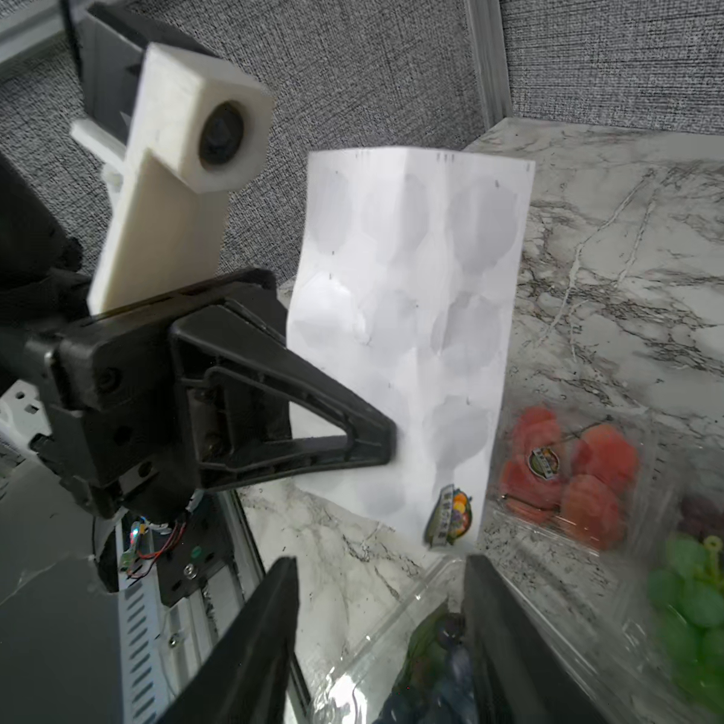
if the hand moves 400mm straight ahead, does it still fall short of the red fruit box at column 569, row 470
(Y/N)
N.
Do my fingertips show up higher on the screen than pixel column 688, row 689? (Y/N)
Y.
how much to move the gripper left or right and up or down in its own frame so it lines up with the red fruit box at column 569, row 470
Right: 135mm, then down: 117mm.
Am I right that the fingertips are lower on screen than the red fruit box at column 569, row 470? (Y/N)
Y.
